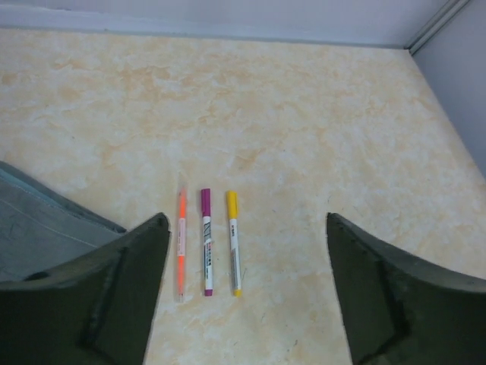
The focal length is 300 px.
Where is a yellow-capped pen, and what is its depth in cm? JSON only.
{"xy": [231, 197], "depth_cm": 41.6}
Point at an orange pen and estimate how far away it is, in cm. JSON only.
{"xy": [181, 239], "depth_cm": 37.2}
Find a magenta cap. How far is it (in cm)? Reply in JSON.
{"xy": [206, 192], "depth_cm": 40.6}
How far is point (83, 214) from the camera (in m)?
0.34
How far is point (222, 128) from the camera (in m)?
0.47
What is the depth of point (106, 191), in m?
0.37
